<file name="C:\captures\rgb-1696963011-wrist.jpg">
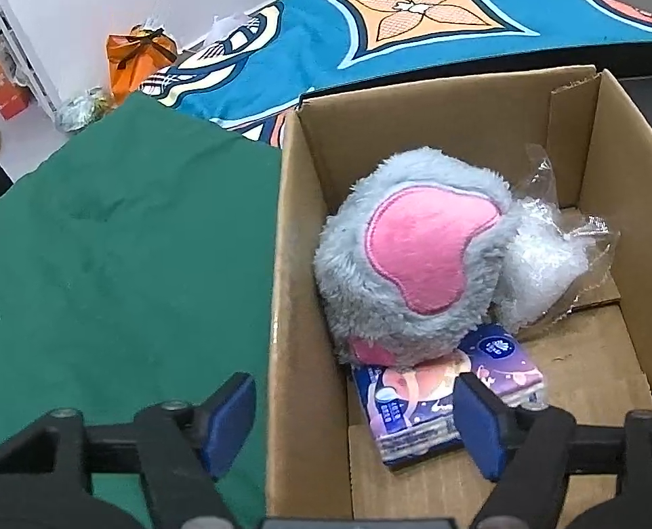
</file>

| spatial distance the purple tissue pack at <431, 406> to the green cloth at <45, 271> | 315 millimeters |
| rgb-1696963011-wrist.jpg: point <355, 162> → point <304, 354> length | 109 millimeters |
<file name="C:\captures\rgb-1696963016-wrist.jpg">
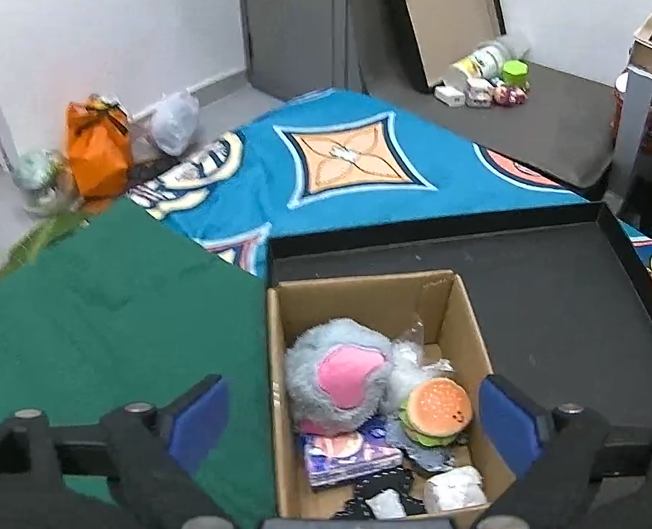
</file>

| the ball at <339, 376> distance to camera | 354 millimeters |
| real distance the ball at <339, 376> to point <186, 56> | 1509 millimeters |
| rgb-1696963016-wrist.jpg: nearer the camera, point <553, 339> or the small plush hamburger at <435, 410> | The small plush hamburger at <435, 410> |
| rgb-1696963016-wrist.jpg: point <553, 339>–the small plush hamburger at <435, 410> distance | 181 millimeters |
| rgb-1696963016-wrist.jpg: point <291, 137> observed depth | 717 millimeters |
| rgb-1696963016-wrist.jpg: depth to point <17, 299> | 526 millimeters |
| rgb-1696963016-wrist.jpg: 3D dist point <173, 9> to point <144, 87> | 268 millimeters |
